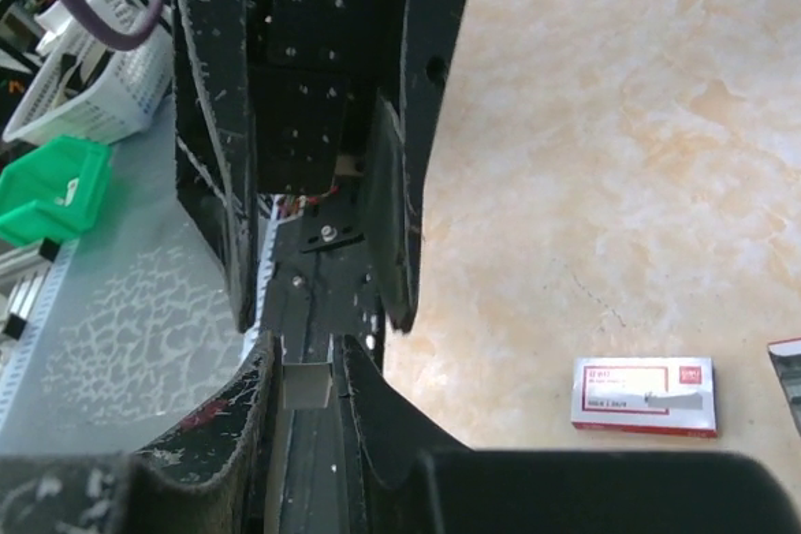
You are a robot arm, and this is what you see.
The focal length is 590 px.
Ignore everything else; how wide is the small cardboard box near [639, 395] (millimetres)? 40 millimetres wide.
